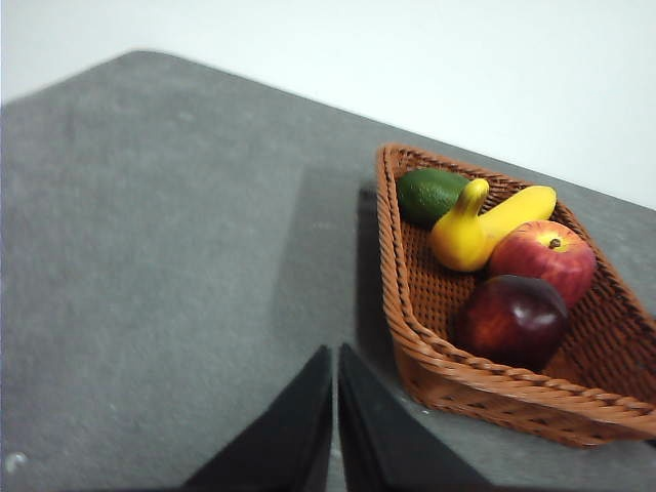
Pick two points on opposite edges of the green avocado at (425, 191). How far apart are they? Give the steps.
Physical span ≈ 5.5 cm
Edges: (408, 220), (440, 169)
Apparent span = √((440 − 408)² + (220 − 169)²) = 60 px
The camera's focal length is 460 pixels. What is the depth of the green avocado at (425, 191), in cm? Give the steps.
Distance = focal length × physical span ÷ apparent span = 460 × 5.5 ÷ 60 = 42.2 cm
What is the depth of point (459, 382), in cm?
24.5
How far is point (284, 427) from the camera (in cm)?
8.2
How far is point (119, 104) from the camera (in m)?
0.480
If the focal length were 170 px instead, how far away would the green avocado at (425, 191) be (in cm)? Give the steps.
Distance = focal length × physical span ÷ apparent span = 170 × 5.5 ÷ 60 = 15.6 cm
